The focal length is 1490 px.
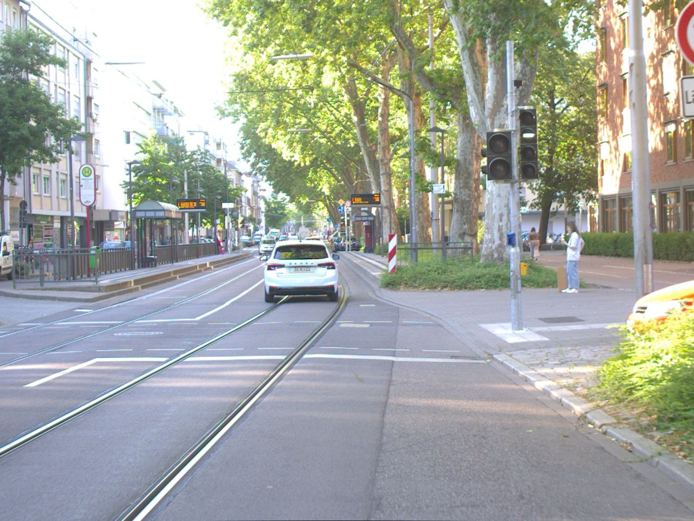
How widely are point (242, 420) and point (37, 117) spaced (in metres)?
50.7

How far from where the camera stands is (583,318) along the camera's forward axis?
25.3 meters

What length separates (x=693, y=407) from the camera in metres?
10.8

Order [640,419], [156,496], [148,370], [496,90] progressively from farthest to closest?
1. [496,90]
2. [148,370]
3. [640,419]
4. [156,496]

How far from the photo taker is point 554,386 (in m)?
15.2

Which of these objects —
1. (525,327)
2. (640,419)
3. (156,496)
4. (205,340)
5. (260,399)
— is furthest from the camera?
(525,327)

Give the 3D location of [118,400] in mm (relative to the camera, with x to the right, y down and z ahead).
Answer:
(-2150, 1311, 13947)

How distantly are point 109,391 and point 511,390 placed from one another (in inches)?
160

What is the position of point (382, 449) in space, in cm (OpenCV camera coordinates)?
(25, 135, 1073)

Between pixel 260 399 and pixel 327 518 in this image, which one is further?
pixel 260 399

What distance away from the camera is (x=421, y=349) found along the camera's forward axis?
20265 mm

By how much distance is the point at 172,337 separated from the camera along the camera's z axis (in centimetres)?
2245

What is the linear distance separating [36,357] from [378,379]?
19.3ft

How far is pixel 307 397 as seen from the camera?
14.1m

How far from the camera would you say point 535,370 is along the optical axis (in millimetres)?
16996

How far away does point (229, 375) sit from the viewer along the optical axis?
643 inches

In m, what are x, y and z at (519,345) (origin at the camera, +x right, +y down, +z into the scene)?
(2.40, 1.18, 20.75)

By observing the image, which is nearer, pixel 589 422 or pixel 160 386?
pixel 589 422

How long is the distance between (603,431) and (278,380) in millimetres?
4775

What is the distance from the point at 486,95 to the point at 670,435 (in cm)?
2854

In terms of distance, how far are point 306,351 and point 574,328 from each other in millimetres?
5487

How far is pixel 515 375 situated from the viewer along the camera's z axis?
665 inches

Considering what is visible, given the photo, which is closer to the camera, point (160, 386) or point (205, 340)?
point (160, 386)
